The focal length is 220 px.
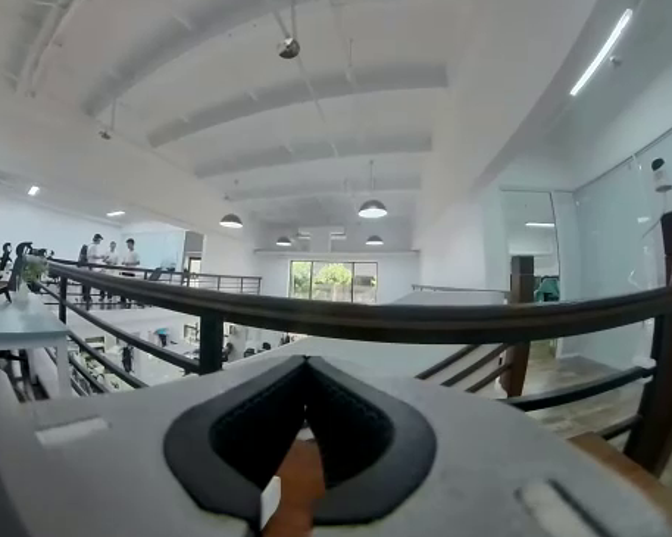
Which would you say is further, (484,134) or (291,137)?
(291,137)

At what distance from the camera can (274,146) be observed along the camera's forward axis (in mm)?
3949

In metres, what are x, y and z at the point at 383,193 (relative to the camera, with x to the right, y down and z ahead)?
(1.199, -1.851, 5.346)

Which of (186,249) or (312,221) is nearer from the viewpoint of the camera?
(186,249)

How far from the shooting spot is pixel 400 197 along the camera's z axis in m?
5.634

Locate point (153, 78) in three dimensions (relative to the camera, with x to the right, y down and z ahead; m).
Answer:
(-2.386, -2.510, 1.749)

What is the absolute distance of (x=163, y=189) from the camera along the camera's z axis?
3924 mm

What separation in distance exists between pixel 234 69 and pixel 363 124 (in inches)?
87.68

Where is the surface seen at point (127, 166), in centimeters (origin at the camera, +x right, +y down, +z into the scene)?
(-430.4, -204.0, 315.5)

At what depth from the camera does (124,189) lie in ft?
10.521

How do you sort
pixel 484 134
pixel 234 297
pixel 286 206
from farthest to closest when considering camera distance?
pixel 286 206 > pixel 484 134 > pixel 234 297

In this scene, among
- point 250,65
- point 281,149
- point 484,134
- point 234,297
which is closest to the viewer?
point 234,297

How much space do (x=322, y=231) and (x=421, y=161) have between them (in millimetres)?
2952

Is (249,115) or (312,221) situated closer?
(249,115)

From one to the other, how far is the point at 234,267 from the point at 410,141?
5.005 meters

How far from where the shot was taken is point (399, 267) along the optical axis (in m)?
5.888

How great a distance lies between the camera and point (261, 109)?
2.785 m

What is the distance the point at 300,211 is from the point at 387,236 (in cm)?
249.4

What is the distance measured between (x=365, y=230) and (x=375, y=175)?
5.204 feet

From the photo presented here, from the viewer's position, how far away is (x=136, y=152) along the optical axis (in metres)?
3.142

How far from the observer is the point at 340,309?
475 millimetres

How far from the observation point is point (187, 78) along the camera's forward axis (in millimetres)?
2052

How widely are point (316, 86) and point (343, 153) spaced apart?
4.986 ft
